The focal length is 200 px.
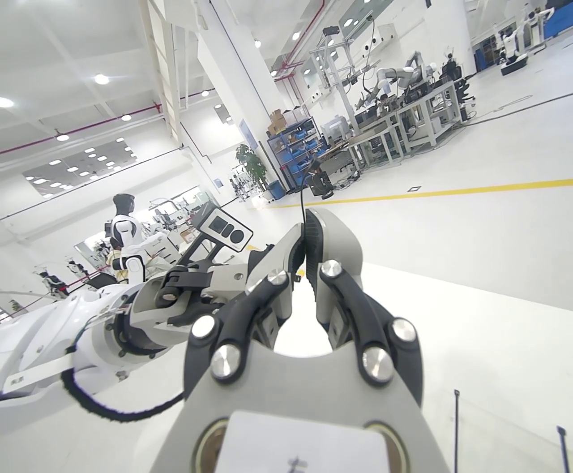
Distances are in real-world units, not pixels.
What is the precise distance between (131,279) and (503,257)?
10.814ft

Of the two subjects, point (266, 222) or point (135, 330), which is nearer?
point (135, 330)

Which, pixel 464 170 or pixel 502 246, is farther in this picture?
pixel 464 170

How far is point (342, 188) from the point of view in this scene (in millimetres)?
3780

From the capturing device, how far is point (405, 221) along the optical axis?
73.74 inches

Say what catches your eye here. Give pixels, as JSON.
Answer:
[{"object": "zip tie", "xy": [302, 205]}]

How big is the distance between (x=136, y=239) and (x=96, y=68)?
15.134 ft

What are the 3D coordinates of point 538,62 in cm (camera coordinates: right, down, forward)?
(484.7, -329.2, 407.0)

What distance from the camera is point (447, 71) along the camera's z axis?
141.23 inches

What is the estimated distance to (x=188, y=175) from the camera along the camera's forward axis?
655.3 centimetres

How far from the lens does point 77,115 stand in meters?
4.749

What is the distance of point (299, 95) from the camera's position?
20.343 ft

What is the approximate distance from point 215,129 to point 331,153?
14.437ft

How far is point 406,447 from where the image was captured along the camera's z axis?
1.76 inches

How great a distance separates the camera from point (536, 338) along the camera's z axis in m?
0.253

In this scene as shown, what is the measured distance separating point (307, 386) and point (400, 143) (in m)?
4.206

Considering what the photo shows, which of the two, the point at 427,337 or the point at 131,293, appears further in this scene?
the point at 427,337

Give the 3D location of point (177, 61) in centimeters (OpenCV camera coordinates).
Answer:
(-300.9, -382.0, 477.8)
